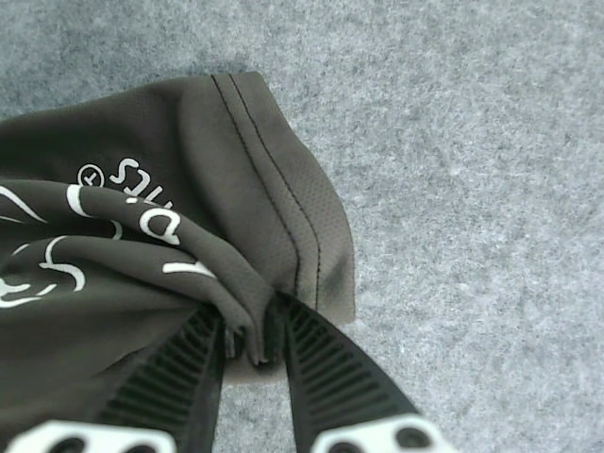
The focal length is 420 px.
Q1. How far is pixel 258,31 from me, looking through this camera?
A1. It's 7.2 inches away.

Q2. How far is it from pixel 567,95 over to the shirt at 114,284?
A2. Just about 7.4 inches.

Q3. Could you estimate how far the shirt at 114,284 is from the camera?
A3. Its depth is about 5.3 inches.

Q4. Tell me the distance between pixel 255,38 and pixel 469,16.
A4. ~3.5 inches

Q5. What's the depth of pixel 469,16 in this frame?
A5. The depth is 7.0 inches.

